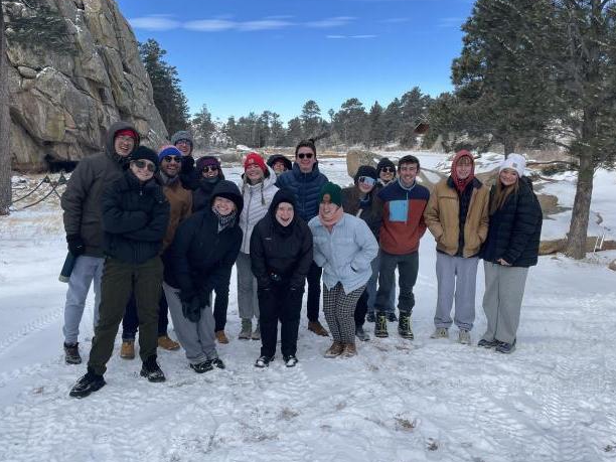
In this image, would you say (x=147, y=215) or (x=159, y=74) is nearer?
(x=147, y=215)

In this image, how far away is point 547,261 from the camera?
33.2 feet

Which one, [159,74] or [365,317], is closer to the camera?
[365,317]

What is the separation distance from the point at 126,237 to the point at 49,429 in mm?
1531

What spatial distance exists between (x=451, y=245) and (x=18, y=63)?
2458cm

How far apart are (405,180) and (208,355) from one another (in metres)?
2.84

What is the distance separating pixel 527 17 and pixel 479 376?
27.2 ft

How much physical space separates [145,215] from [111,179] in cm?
66

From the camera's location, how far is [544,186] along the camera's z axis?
18785mm

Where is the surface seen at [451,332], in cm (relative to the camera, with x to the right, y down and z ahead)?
(172, 123, 547)

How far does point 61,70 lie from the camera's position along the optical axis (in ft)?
76.1

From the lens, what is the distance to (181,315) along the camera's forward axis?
4.19 metres

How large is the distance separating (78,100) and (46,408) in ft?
77.5

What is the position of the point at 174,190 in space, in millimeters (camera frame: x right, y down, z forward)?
(-1355, -408, 4493)

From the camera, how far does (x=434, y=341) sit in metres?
5.13

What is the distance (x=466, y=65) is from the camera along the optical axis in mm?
13691

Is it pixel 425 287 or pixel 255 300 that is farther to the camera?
pixel 425 287

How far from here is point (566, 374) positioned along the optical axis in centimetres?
439

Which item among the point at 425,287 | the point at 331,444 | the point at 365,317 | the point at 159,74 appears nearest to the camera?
the point at 331,444

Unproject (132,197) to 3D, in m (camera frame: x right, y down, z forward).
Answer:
(-1.47, -0.28, 3.70)

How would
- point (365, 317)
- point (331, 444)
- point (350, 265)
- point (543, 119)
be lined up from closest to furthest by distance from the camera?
point (331, 444)
point (350, 265)
point (365, 317)
point (543, 119)

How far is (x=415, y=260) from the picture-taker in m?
5.25

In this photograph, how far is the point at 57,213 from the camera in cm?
1468
